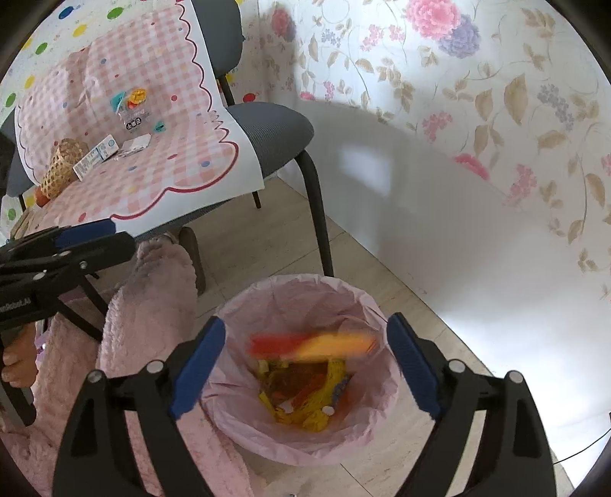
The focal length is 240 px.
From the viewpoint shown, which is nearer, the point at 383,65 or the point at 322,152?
the point at 383,65

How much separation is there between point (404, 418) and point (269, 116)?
0.661 meters

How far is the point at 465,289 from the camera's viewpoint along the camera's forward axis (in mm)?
455

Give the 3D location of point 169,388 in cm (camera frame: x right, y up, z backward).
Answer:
(-4.5, -4.3, -6.1)

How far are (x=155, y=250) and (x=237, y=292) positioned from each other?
0.891ft

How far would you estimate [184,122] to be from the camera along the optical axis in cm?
41.5

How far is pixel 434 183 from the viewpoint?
0.407 metres

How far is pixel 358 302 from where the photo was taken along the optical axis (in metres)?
0.317

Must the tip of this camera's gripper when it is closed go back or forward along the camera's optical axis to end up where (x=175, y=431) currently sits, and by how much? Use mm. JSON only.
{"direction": "back", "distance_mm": 88}

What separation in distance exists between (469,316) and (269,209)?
0.761 m

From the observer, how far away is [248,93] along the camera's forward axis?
2.274ft

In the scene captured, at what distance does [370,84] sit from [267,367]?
63.8 cm

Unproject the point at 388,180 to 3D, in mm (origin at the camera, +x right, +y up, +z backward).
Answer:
(199, 185, -516)

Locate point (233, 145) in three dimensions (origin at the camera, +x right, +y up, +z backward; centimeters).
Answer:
(-8.3, 13.2, -24.4)

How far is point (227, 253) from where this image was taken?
756 millimetres

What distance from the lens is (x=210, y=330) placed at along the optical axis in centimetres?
9.4

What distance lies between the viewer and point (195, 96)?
0.403m

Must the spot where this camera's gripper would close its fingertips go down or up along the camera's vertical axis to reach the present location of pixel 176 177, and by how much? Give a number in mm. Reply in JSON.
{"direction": "up", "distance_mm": 124}

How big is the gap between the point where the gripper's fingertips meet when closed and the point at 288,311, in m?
0.278

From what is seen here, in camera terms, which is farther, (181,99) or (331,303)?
(181,99)

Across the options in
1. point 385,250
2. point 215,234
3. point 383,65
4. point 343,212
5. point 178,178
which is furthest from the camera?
point 215,234

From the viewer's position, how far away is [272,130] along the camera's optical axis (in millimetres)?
264

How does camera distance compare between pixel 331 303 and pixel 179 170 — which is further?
pixel 331 303

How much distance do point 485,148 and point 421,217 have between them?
233 mm

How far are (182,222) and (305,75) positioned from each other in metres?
0.582

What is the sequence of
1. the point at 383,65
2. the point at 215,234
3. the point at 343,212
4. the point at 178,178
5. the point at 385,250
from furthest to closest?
the point at 215,234, the point at 343,212, the point at 385,250, the point at 383,65, the point at 178,178

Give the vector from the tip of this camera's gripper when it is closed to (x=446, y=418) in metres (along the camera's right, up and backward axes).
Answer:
(0.039, -0.008, 0.084)
